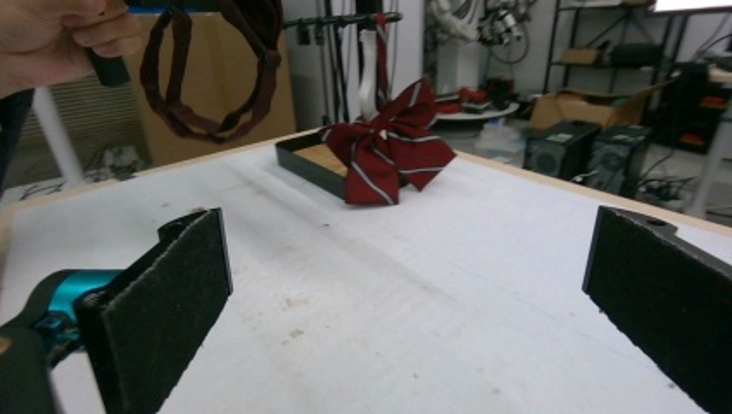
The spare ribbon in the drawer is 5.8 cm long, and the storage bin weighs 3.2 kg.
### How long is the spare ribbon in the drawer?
5.8 cm

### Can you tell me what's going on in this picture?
A robot gripper with open jaws faces a table in a cluttered workshop, where a striped bow hangs by a shallow tray and a person's hand reaches in from the left.

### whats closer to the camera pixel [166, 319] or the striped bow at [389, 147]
pixel [166, 319]

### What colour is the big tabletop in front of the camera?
White

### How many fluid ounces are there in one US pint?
16 fluid ounces

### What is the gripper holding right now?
Nothing

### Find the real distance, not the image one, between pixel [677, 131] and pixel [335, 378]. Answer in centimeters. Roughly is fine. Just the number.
283

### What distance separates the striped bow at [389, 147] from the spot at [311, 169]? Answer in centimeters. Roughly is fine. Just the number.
11

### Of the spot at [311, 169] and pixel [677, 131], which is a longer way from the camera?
pixel [677, 131]

